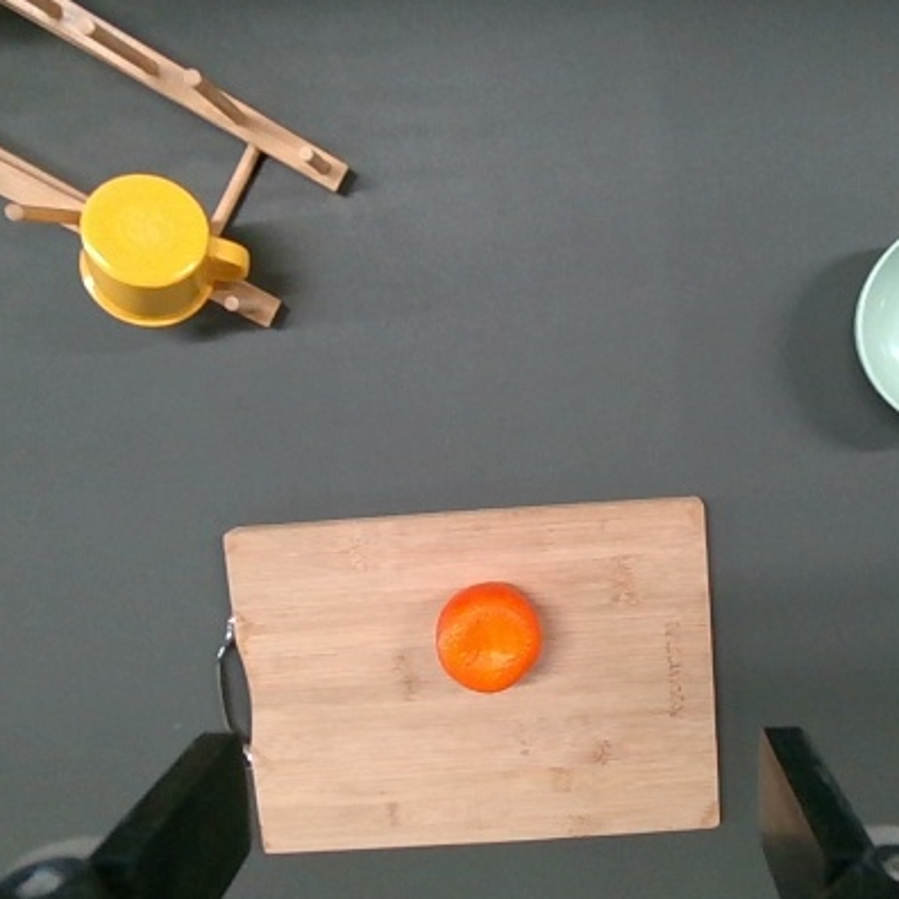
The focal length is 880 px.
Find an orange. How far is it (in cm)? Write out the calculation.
Location: (489, 627)
Opposite edges: (450, 674), (525, 599)
Size in the image = sqrt((525 - 450)^2 + (674 - 599)^2) = 106 px
True size ≈ 6.8 cm
Depth = focal length * true size / size in the image = 880 * 6.8 / 106 = 56.5 cm
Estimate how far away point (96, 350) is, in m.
0.608
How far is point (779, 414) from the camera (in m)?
0.606
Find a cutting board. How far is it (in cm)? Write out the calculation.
Location: (371, 750)
Opposite edges: (250, 690), (712, 662)
Size in the image = sqrt((712 - 250)^2 + (690 - 662)^2) = 463 px
True size ≈ 32.8 cm
Depth = focal length * true size / size in the image = 880 * 32.8 / 463 = 62.3 cm
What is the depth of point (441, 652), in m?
0.570
